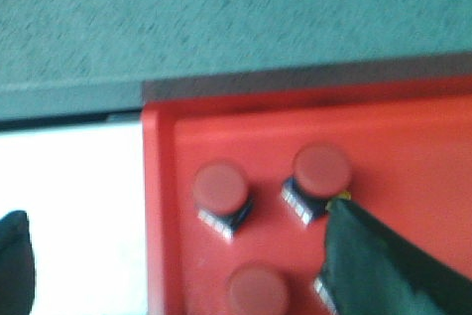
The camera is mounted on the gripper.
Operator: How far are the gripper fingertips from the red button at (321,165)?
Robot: 226 millimeters
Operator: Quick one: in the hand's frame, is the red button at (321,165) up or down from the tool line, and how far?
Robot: down: 77 millimeters
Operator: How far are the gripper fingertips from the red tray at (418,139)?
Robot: 343 millimeters
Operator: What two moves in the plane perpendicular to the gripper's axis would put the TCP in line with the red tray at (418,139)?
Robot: right: 193 millimeters, down: 92 millimeters
